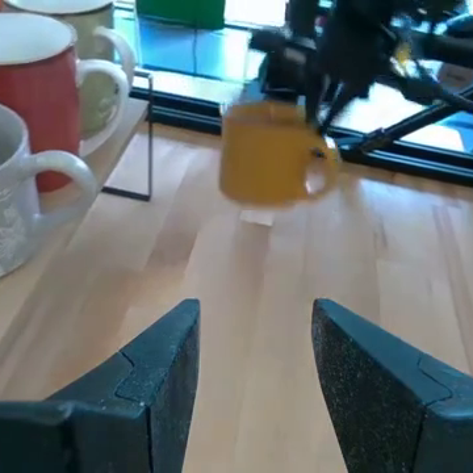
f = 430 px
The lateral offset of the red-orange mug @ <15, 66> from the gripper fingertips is 5.5 inches to the left.
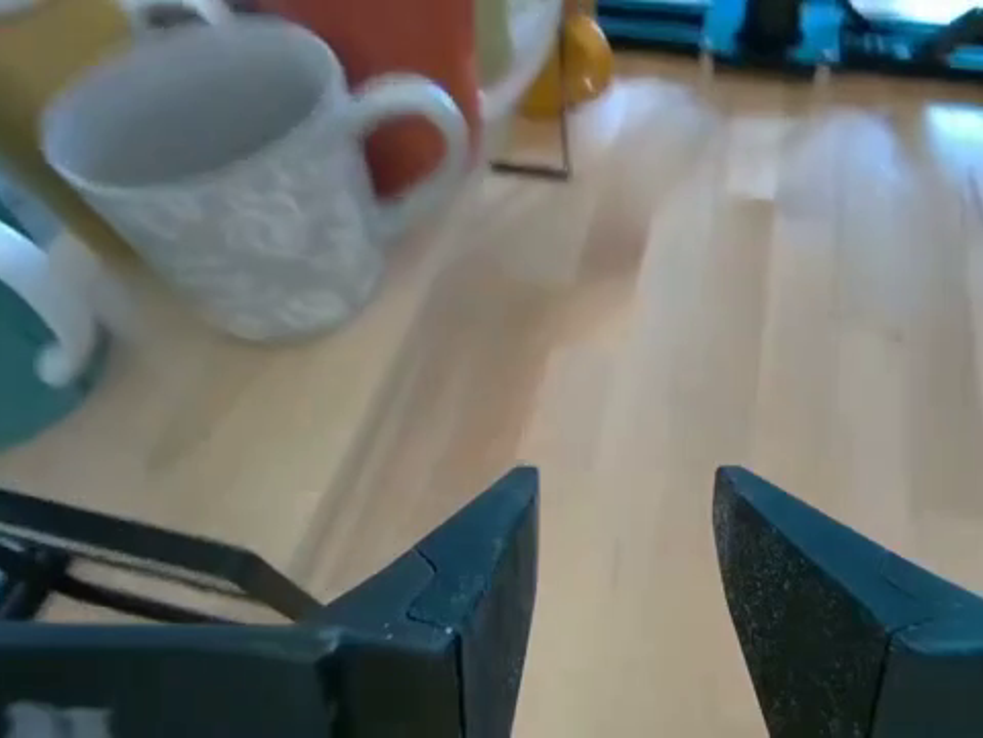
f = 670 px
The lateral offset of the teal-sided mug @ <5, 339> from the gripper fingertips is 8.3 inches to the left.
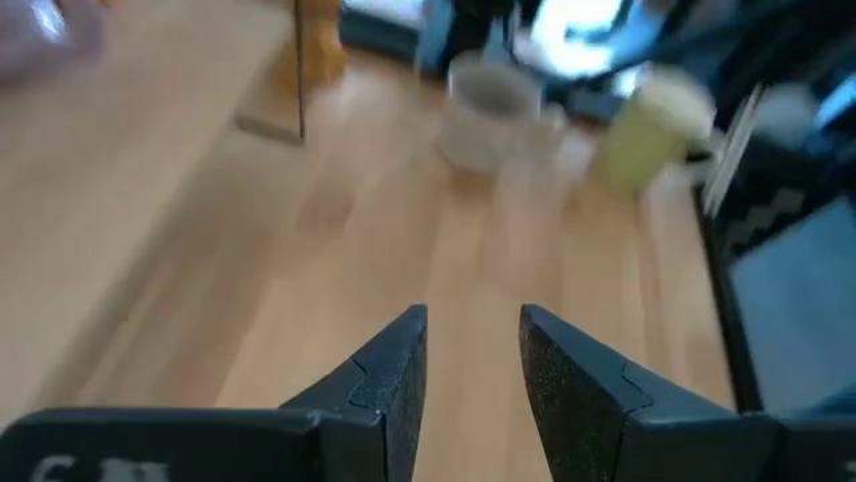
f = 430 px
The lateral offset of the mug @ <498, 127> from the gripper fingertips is 2.3 inches to the right.
